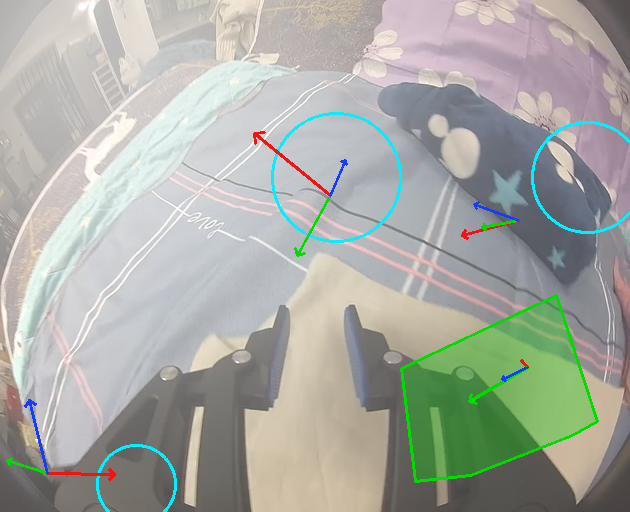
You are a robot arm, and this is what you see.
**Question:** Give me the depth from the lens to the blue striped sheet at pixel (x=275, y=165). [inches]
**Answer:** approximately 13 in

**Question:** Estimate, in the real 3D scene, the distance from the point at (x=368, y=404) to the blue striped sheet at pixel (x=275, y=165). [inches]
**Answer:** approximately 13 in

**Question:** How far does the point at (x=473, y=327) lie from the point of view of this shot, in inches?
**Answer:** approximately 6 in

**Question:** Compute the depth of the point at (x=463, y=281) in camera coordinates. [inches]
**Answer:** approximately 7 in

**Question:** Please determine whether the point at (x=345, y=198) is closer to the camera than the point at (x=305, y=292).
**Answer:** no

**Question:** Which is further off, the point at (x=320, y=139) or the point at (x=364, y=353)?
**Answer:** the point at (x=320, y=139)

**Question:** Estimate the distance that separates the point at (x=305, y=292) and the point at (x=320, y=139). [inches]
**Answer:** approximately 11 in

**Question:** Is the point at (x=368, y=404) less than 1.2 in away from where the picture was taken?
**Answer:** no

